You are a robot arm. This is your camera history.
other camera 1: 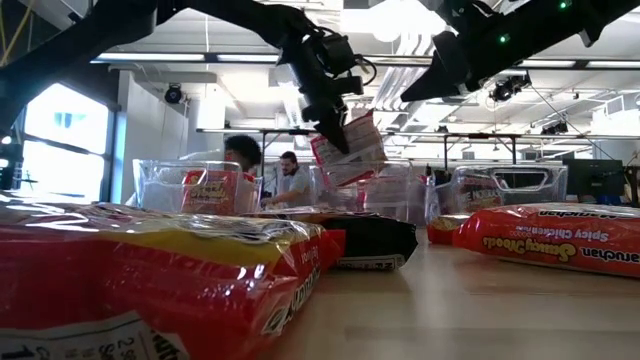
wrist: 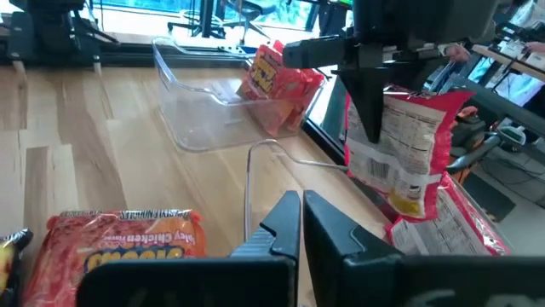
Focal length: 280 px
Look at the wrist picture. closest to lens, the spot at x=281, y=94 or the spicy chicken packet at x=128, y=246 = spicy chicken packet at x=128, y=246
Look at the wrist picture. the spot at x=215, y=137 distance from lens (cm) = 42.9
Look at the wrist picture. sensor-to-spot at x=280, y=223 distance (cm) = 7.5
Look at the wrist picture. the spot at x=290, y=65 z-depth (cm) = 22.2
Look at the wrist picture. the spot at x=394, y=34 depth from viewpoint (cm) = 22.3
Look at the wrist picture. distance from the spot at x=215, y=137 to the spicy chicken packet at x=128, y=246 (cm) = 22.2
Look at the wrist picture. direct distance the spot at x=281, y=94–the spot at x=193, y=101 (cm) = 16.0
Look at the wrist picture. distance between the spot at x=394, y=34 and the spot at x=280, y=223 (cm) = 21.0
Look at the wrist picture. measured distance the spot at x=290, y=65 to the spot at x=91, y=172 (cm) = 27.4
